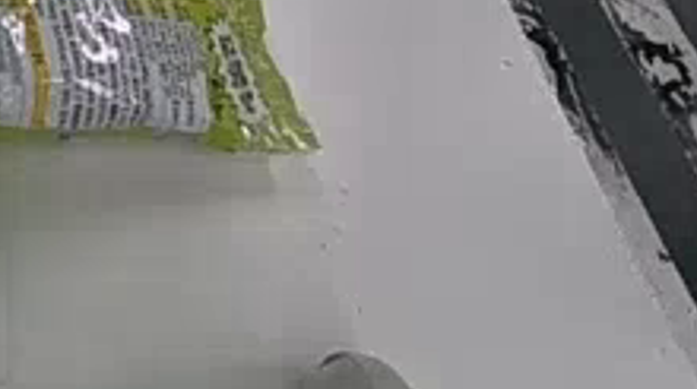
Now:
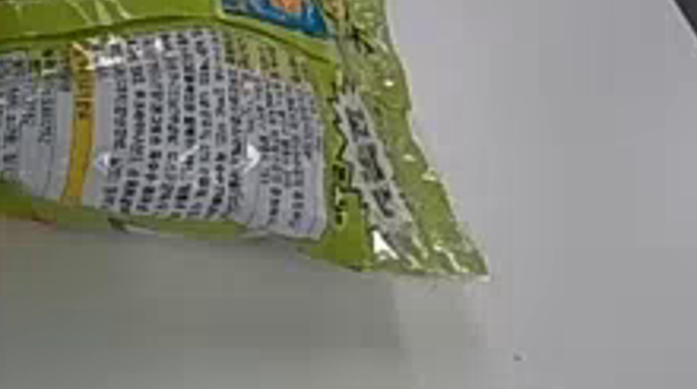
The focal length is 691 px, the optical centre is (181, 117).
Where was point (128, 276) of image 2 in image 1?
[62, 153]
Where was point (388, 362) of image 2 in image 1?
[253, 201]
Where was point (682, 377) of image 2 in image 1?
[453, 199]
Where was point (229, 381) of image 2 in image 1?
[142, 220]
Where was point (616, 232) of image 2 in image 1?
[414, 103]
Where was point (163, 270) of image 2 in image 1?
[87, 147]
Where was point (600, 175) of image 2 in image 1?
[405, 62]
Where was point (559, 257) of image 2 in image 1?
[373, 123]
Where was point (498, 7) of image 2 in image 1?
out of view
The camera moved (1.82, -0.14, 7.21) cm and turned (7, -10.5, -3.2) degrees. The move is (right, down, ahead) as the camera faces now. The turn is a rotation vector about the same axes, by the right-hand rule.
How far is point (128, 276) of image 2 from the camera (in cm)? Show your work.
Same point in image 1: (62, 153)
Lens distortion: small
Without the rotation = (62, 153) rotated by (-7, 10.5, 3.2) degrees = (185, 234)
Shift in x = 185 - 128 = 57 px
Pixels from centre = 185 - 181 = 4 px
Depth = (focal length * move right - pixels from centre * move ahead) / shift = (691 * 1.82 - 4 * 7.21) / 57 = (1257.62 - 28.84) / 57 = 1228.78 / 57 = 21.6 cm
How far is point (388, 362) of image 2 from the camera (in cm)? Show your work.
Same point in image 1: (253, 201)
Lens distortion: small
Without the rotation = (253, 201) rotated by (-7, 10.5, 3.2) degrees = (381, 301)
Shift in y = 301 - 362 = -61 px
Pixels from centre = 301 - 117 = 184 px
Depth = (focal length * move down - pixels from centre * move ahead) / shift = (691 * (-0.14) - 184 * 7.21) / (-61) = (-96.74 - 1326.64) / (-61) = -1423.38 / (-61) = 23.3 cm
